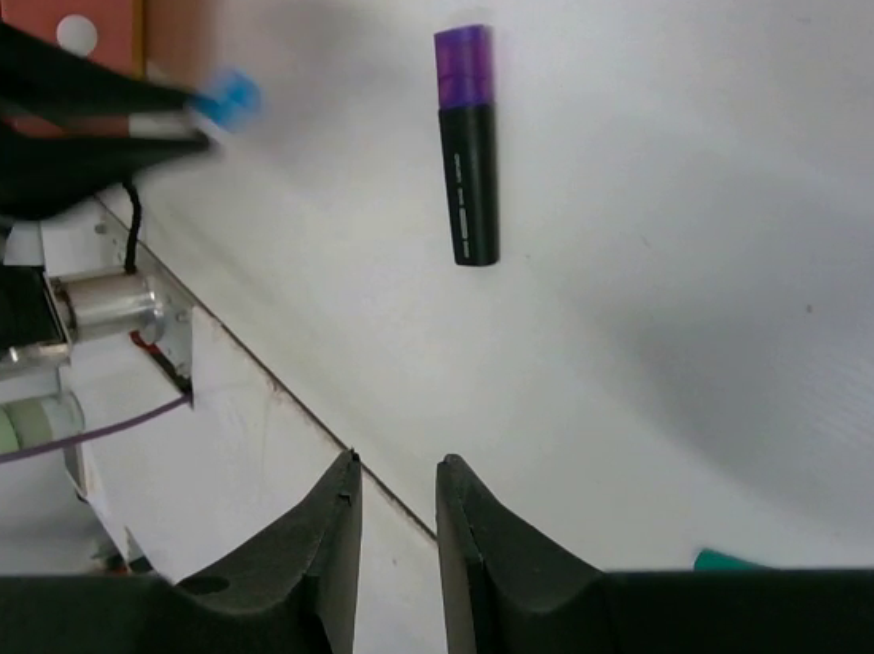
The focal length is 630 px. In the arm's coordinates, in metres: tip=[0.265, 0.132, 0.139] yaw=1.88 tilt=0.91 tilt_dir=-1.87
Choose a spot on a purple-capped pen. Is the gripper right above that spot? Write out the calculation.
Purple-capped pen: pixel (460, 50)
Where the gripper would land: (684, 326)
Offset right in the image ≈ -0.107 m
Offset up in the image ≈ 0.105 m
Image right, in the arm's axes = (cos(yaw), sin(yaw)) = (cos(1.88), sin(1.88)) = (-0.304, 0.953)
Image up, in the arm's axes = (-sin(yaw), cos(yaw)) = (-0.953, -0.304)
Move = offset right × image right + offset up × image up = -0.107 × (-0.304, 0.953) + 0.105 × (-0.953, -0.304) = (-0.068, -0.134) m
Goal = tip + move = (0.265, 0.132) + (-0.068, -0.134) = (0.197, -0.002) m
Length of the move = √((-0.068)² + (-0.134)²) = 0.150 m
Lined up (within 0.02 m)? 0.150 ≥ 0.02, so no
